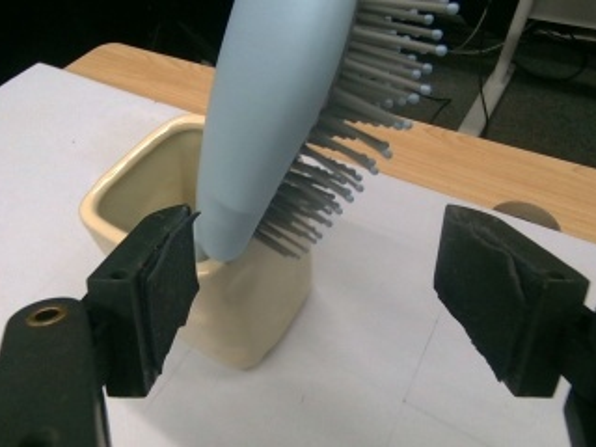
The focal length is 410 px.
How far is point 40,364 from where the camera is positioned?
0.178ft

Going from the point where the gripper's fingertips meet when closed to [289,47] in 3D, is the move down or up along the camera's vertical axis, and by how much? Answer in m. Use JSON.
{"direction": "up", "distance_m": 0.047}

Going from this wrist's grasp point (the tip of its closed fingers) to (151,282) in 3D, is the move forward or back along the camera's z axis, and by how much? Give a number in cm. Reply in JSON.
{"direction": "back", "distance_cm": 3.9}

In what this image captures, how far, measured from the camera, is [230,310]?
0.551 feet

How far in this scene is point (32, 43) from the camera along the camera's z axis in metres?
1.094

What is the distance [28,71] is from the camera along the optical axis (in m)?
0.463

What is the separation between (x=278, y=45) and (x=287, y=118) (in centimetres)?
1.7

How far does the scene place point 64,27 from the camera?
1164mm

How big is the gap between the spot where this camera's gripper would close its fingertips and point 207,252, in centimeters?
4.4

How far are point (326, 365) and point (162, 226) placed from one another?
16.7 centimetres

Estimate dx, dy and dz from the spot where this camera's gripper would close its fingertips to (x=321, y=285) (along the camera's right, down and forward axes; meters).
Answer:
(0.010, 0.033, 0.147)

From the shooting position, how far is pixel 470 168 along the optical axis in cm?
34.2

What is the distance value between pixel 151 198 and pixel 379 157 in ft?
0.702

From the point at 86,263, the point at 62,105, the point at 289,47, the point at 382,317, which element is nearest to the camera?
the point at 289,47

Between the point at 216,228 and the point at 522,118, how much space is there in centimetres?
152.4

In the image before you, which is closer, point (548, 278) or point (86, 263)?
point (548, 278)

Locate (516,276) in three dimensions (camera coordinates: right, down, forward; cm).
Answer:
(4.0, 1.0, 7.6)

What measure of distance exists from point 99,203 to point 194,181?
0.201 feet

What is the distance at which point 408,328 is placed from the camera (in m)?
0.238

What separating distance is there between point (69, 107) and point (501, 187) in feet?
1.376

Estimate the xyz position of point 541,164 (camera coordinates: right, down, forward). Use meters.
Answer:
(0.200, -0.048, 0.339)

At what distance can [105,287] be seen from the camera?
0.067 metres

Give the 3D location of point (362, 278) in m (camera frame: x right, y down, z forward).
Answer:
(0.041, 0.035, 0.262)

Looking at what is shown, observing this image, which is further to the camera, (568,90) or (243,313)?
(568,90)

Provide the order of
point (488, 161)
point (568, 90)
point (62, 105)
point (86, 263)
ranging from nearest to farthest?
point (86, 263) < point (488, 161) < point (62, 105) < point (568, 90)

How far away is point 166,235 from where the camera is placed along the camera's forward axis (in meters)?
0.084
